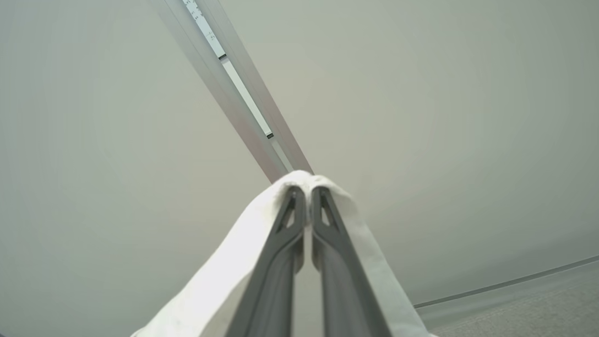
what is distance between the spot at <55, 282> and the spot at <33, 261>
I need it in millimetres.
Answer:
As the crow flies, the spot at <55, 282> to the spot at <33, 261> is 70 mm.
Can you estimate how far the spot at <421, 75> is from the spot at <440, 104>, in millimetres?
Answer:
A string stretched from the spot at <440, 104> to the spot at <421, 75> would measure 59 mm.
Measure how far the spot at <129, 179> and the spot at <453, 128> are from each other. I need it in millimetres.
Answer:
The distance from the spot at <129, 179> to the spot at <453, 128> is 602 mm.
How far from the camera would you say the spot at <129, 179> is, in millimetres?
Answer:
The range from the camera to the spot at <129, 179> is 519 mm.
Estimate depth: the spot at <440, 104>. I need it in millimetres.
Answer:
Looking through the camera, the spot at <440, 104> is about 450 mm away.
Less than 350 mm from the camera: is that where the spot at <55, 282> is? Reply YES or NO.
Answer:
NO.
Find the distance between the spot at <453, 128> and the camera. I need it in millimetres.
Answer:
The depth of the spot at <453, 128> is 466 mm.
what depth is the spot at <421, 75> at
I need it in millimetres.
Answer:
The spot at <421, 75> has a depth from the camera of 433 mm.
